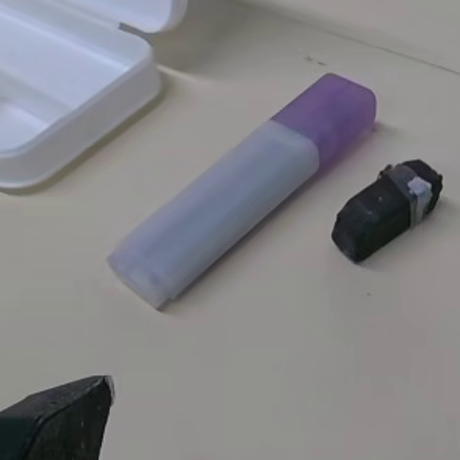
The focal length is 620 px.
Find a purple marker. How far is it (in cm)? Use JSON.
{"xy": [172, 247], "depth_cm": 19.5}
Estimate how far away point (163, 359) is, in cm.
18.4
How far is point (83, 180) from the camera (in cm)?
23.2
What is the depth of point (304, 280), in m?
0.197
